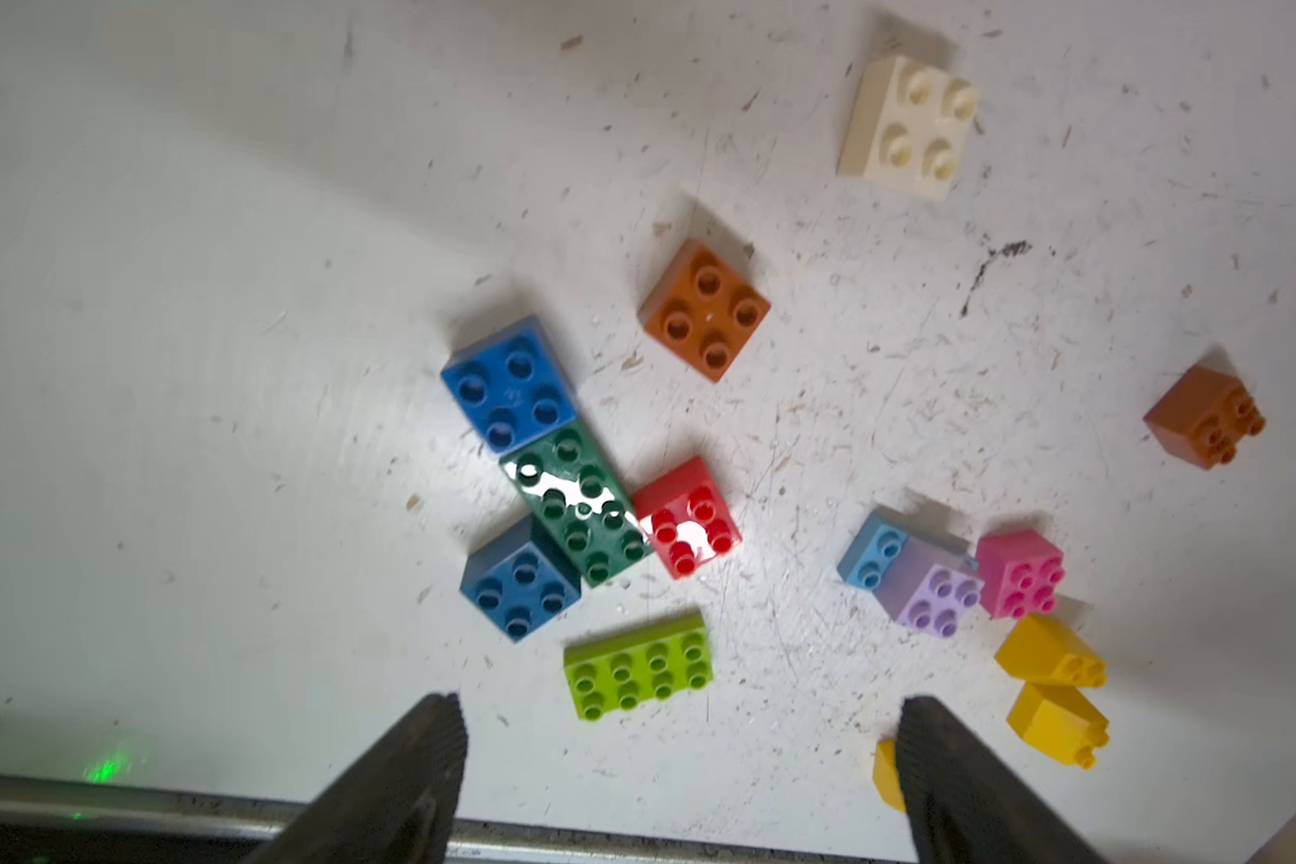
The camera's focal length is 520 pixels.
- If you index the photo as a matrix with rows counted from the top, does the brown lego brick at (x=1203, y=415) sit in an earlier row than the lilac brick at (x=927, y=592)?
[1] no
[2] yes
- 2
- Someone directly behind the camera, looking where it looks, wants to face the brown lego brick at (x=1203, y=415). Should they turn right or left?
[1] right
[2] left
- 1
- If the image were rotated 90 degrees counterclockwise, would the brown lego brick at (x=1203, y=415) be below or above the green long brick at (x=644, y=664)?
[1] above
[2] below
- 1
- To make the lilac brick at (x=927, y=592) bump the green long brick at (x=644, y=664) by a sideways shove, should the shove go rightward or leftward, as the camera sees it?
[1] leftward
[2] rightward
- 1
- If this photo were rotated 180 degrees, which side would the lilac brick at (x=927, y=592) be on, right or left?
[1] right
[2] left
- 2
